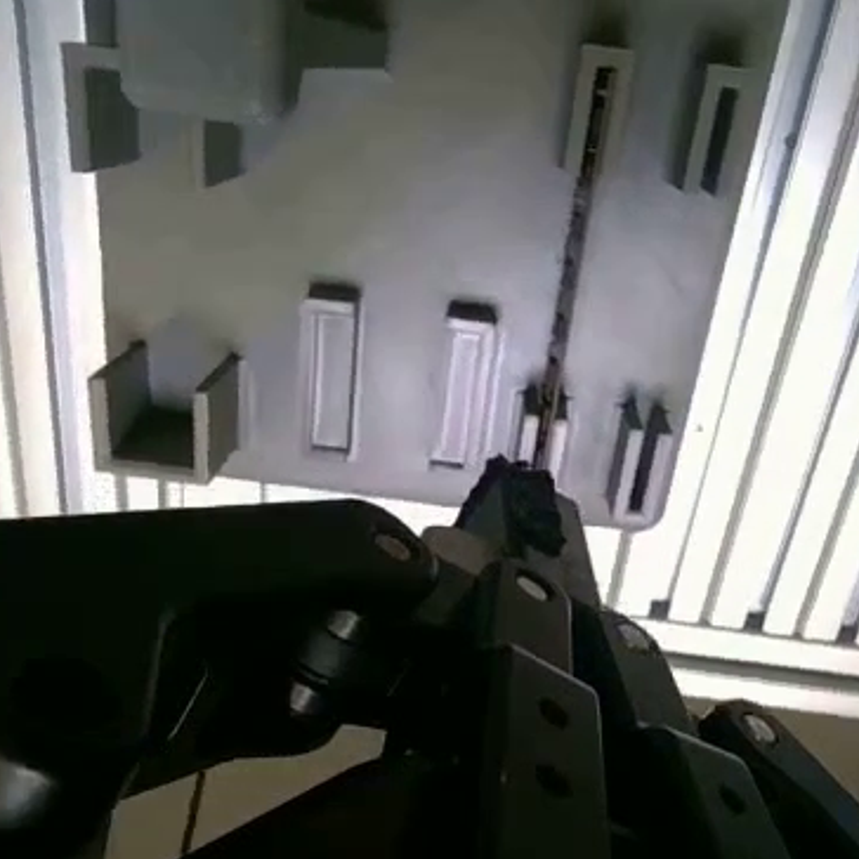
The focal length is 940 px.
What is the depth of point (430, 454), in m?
0.334
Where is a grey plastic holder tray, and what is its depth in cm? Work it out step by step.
Position in the image: (348, 220)
Opposite edges: (105, 261), (720, 261)
Size in the image = 720 - 105 = 615 px
Physical size ≈ 20.5 cm
Distance from the camera = focal length × physical size / size in the image = 940 × 20.5 / 615 = 31.3 cm
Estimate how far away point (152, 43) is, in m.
0.159
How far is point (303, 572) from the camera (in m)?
0.096
